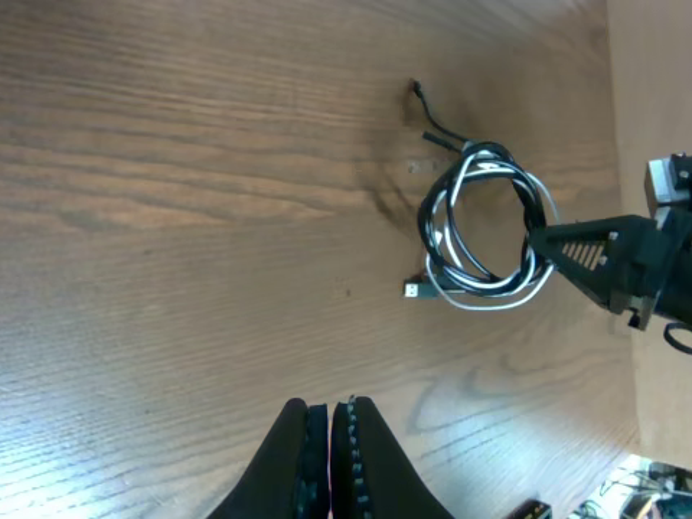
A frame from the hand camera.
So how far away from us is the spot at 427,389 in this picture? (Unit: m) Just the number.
0.483

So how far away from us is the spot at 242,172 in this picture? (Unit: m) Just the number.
0.353

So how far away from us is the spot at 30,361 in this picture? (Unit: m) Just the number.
0.262

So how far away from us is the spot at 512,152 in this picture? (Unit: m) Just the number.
0.600

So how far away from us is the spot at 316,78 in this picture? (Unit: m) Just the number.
0.401

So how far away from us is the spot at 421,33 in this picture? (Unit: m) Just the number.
0.492

